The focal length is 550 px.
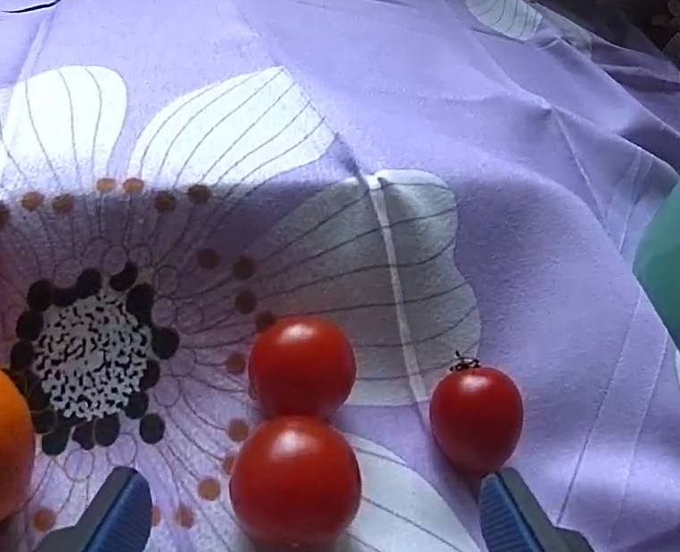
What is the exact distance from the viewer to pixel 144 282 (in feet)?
0.464

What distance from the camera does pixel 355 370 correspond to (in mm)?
146

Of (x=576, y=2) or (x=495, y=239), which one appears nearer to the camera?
(x=495, y=239)

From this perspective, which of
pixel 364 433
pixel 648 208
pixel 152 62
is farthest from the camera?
pixel 648 208

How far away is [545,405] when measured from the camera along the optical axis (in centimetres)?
16.6

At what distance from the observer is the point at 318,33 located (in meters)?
0.279

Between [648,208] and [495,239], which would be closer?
[495,239]

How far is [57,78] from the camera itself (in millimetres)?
181

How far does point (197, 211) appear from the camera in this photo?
14.7cm

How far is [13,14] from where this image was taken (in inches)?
8.47

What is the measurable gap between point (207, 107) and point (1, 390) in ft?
0.402

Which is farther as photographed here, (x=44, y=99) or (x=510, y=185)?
(x=510, y=185)

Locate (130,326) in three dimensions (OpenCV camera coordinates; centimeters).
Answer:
(-5.6, 1.3, 13.9)

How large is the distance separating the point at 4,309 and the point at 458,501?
0.444 ft

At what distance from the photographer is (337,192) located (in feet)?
0.540

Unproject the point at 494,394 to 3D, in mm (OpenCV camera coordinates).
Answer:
(43, 32, 145)

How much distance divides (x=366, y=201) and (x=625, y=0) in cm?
56.2

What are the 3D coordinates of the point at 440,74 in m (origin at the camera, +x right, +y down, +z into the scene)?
(0.057, -0.114, 0.293)

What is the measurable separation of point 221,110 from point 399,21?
193 millimetres

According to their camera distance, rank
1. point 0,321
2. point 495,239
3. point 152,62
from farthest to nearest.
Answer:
point 152,62 > point 495,239 > point 0,321

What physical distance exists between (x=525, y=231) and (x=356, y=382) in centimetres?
8.4

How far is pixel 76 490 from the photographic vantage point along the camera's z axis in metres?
0.117

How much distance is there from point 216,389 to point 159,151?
72 mm
